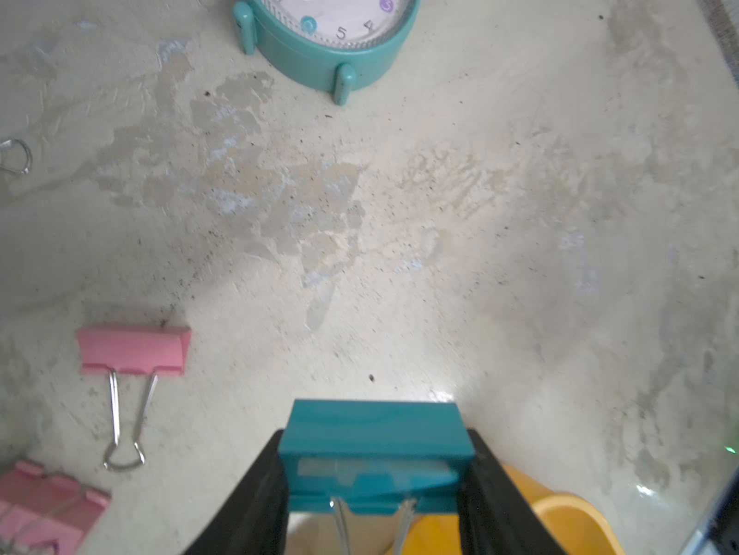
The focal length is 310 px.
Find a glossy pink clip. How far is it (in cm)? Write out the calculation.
Location: (119, 349)
Opposite edges: (134, 326), (134, 468)
Size in the image = 468 - 326 = 142 px
Real size ≈ 8.0 cm
Distance = focal length · real size / size in the image = 310 · 8.0 / 142 = 17.5 cm
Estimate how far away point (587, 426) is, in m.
0.268
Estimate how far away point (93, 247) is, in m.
0.181
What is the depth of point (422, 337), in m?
0.232
